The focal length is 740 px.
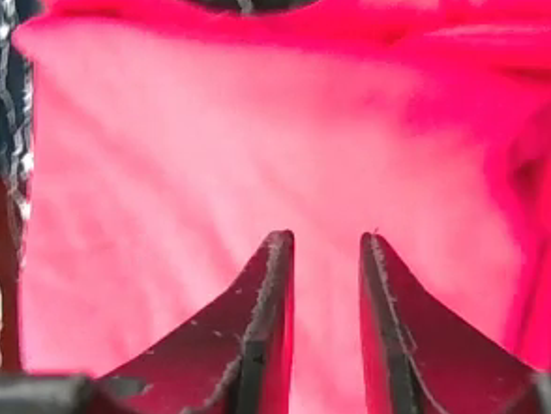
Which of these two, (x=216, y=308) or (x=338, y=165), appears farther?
(x=338, y=165)

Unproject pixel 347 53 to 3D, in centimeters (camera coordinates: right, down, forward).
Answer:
(1.9, -4.1, 19.4)

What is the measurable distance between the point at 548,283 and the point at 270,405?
120 millimetres

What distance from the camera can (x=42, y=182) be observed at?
1.029 feet

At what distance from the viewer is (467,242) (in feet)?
0.593

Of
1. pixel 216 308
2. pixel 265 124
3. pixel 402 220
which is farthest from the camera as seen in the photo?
pixel 265 124

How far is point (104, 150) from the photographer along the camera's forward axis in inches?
11.27

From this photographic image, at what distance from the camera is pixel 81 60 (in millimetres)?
278

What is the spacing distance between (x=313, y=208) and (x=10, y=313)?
0.297 meters

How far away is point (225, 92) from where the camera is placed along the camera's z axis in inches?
8.87

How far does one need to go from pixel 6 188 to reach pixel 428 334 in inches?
14.51

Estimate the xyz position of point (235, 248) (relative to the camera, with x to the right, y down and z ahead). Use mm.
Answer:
(-13, 13, 245)

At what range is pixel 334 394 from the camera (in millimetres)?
223

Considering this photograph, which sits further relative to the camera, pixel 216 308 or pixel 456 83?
pixel 456 83

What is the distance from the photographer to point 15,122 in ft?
1.302

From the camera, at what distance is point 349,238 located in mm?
207

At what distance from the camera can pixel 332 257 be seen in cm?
21.3

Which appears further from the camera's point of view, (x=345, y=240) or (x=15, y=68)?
(x=15, y=68)

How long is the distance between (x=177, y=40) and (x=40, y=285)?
138 millimetres

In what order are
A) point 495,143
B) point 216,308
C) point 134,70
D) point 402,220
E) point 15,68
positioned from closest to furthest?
point 216,308 → point 495,143 → point 402,220 → point 134,70 → point 15,68

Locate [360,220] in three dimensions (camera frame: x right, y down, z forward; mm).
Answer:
(24, 3, 203)

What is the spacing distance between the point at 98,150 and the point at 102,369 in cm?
8.8

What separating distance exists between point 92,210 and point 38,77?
59 millimetres
